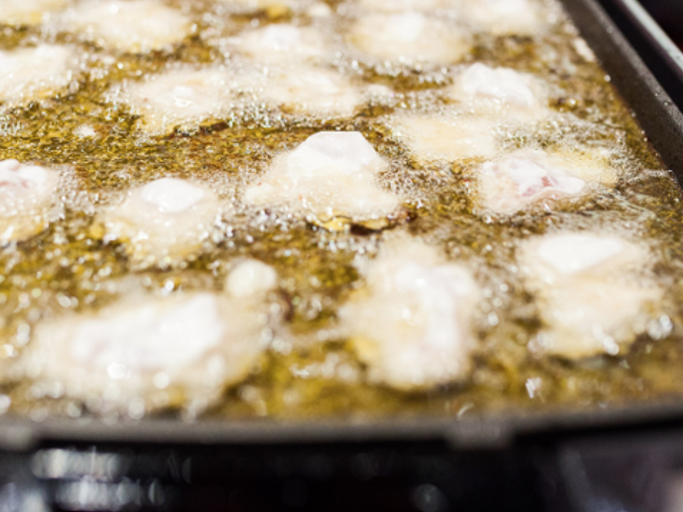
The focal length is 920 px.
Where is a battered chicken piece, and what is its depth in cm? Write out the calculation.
Position in the image: (151, 352)
Edges: (27, 366), (268, 338)
Span in the image = √((268 − 27)² + (366 − 338)²) = 243 px
Actual span ≈ 7.5 cm
Depth = focal length × actual span / span in the image = 920 × 7.5 / 243 = 28.4 cm
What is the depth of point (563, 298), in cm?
30.3
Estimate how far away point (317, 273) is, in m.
0.308
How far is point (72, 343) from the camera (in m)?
0.288
